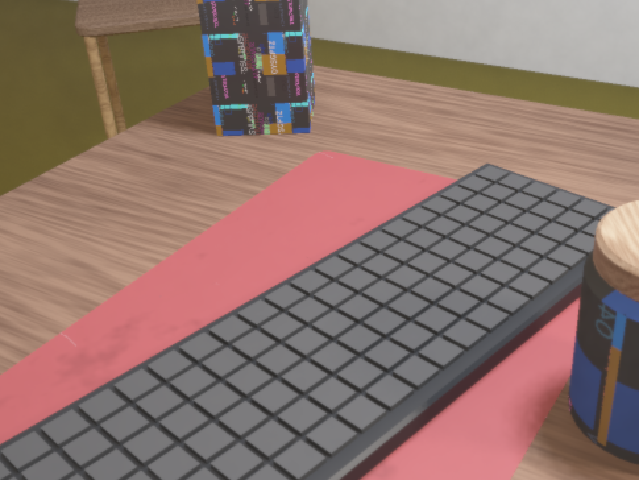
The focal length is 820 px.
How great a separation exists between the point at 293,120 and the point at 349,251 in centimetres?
21.6

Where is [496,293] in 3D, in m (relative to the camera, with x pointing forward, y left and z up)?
(0.447, -0.097, -0.029)

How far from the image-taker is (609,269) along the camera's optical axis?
1.053 feet

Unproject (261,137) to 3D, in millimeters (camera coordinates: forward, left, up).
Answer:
(679, 47, 83)

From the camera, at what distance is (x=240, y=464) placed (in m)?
0.351

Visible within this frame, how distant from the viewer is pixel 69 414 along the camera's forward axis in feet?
1.268

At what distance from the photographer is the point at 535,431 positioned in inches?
14.77

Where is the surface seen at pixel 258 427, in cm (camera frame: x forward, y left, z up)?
(37.3, 2.7, -8.5)

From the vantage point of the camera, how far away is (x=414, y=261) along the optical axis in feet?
1.556

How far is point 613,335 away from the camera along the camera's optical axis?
1.067 ft

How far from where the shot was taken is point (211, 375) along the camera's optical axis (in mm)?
407

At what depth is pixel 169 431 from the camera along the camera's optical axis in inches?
14.70

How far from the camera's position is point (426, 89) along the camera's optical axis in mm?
746
